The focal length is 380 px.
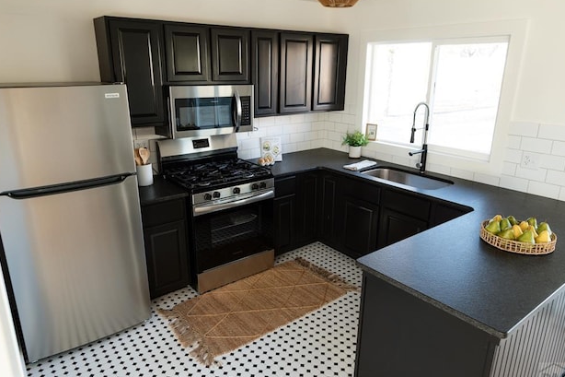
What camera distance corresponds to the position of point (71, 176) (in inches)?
88.6

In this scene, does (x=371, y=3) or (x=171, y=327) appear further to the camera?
(x=371, y=3)

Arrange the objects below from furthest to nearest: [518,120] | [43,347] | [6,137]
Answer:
1. [518,120]
2. [43,347]
3. [6,137]

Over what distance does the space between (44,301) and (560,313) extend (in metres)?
2.90

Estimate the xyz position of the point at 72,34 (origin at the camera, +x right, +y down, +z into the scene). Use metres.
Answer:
(-1.53, -1.12, 2.77)

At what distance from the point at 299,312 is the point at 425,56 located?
2503 millimetres

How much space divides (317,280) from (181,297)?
1164 millimetres

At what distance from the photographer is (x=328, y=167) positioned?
367 cm

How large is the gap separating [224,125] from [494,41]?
2.23 m

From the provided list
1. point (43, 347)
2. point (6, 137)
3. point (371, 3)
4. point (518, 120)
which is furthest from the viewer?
point (371, 3)

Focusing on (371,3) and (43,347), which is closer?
(43,347)

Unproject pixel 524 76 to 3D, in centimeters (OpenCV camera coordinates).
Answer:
(176, -81, 279)

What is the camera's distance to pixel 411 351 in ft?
5.72

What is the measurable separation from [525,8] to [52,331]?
384 cm

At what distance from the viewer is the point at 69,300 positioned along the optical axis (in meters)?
2.40

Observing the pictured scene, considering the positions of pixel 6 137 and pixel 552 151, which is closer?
pixel 6 137

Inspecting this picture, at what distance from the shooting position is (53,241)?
227 cm

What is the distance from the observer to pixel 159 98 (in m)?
2.91

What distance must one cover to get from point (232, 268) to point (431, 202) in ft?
5.59

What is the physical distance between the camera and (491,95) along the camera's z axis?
308 centimetres

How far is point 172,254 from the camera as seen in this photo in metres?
2.99

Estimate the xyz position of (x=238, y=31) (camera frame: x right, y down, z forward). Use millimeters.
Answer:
(-367, -1313, 3212)

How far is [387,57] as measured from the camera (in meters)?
3.84
